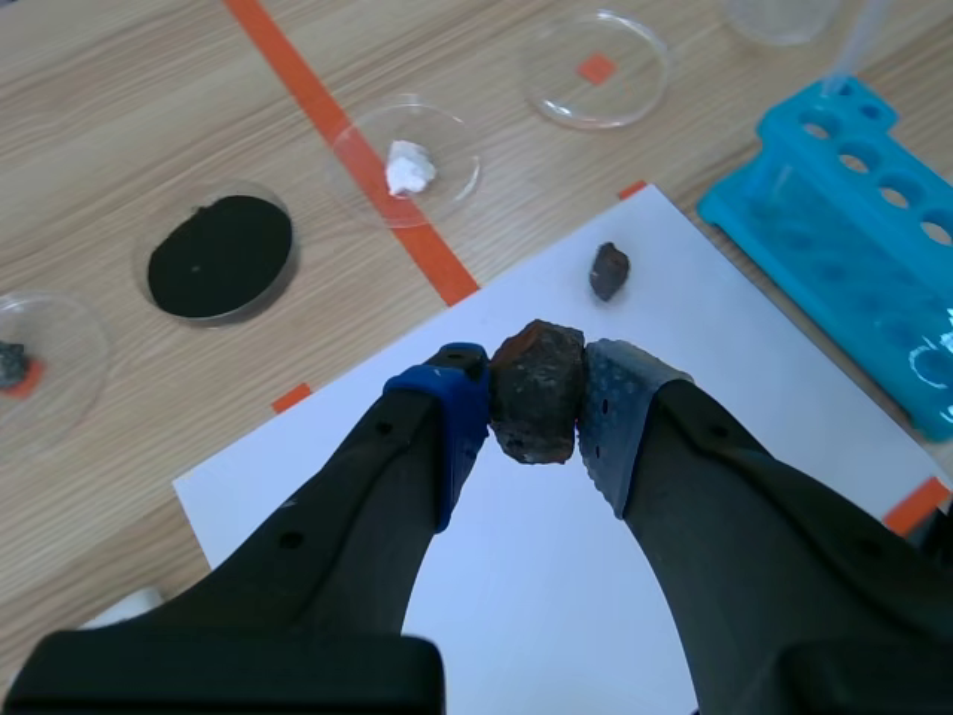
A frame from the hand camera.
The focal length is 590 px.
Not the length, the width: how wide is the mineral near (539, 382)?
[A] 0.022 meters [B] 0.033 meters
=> A
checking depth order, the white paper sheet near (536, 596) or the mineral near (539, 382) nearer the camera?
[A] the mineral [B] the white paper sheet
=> A
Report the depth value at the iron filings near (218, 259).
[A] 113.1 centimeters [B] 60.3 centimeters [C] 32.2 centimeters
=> C
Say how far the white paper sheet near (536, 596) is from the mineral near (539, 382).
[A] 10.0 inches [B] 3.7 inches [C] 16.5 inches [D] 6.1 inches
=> D
